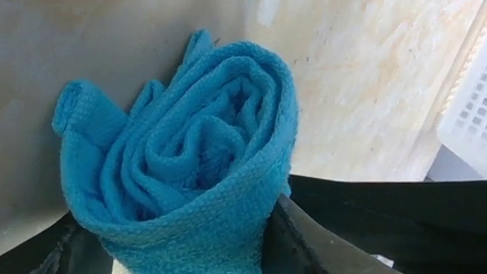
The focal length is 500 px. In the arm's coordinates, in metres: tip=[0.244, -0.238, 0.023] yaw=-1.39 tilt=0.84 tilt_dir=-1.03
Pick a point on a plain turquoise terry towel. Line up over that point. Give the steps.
Plain turquoise terry towel: at (173, 166)
Where the gripper would land: (141, 171)
Error right in the picture ~ -0.012 m, ignoring height (the point only appears right of the landing spot because of the viewpoint)
Error up in the picture ~ 0.024 m
Picture right, in the arm's axes = (cos(yaw), sin(yaw)) = (cos(-1.39), sin(-1.39)) = (0.180, -0.984)
Picture up, in the arm's axes = (-sin(yaw), cos(yaw)) = (0.984, 0.180)
Move = error right * picture right + error up * picture up = -0.012 * (0.180, -0.984) + 0.024 * (0.984, 0.180) = (0.021, 0.016) m
New position = tip + move = (0.244, -0.238) + (0.021, 0.016) = (0.265, -0.222) m
Distance to move = sqrt(0.021**2 + 0.016**2) = 0.026 m
Lined up before the move (within 0.02 m)? 0.026 >= 0.02, so no
